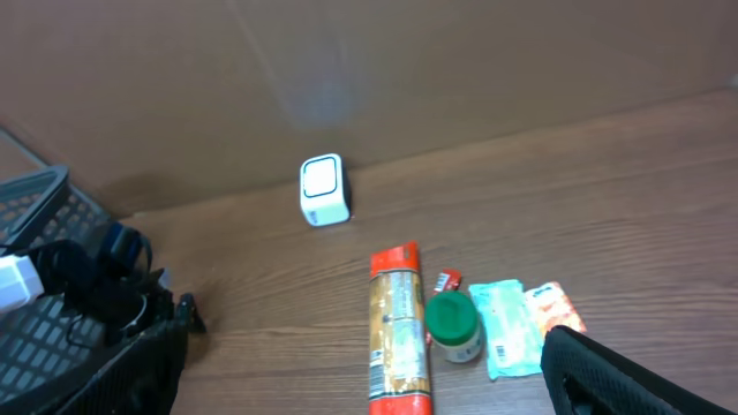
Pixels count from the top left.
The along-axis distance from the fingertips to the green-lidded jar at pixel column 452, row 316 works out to 296 mm.
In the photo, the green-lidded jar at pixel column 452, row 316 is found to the right of the gripper.
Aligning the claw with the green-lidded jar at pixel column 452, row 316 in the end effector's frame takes 106 mm right and 248 mm down.
